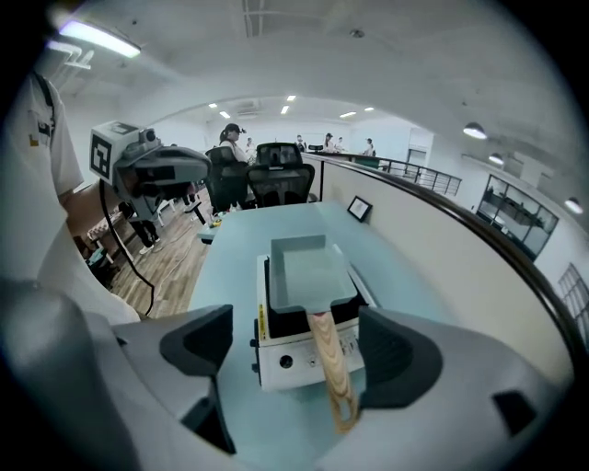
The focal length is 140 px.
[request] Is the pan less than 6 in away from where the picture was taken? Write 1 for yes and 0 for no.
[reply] 0
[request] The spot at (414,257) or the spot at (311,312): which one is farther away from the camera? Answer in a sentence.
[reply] Out of the spot at (414,257) and the spot at (311,312), the one further from the camera is the spot at (414,257).
